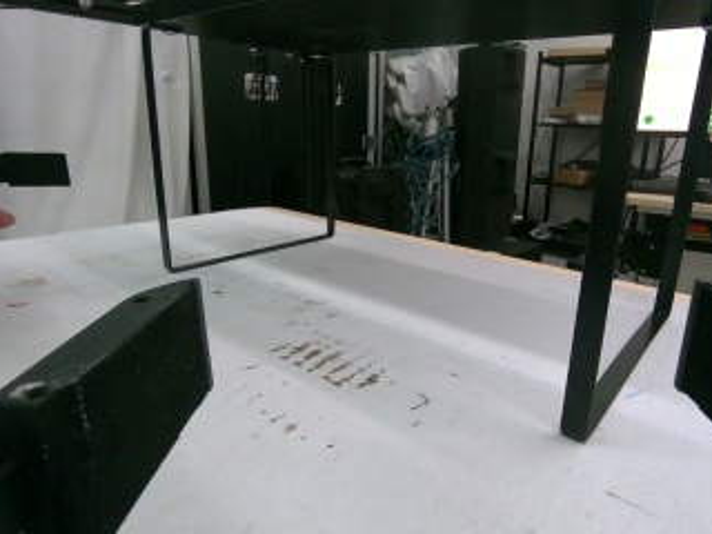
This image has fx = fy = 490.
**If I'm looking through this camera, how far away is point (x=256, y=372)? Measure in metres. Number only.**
0.273

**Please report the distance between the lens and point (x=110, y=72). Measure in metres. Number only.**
1.026

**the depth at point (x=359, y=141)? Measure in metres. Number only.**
1.860

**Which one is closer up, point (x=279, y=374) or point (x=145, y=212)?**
point (x=279, y=374)

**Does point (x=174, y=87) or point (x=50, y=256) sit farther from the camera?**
point (x=174, y=87)

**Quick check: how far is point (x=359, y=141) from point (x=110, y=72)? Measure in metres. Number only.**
0.984

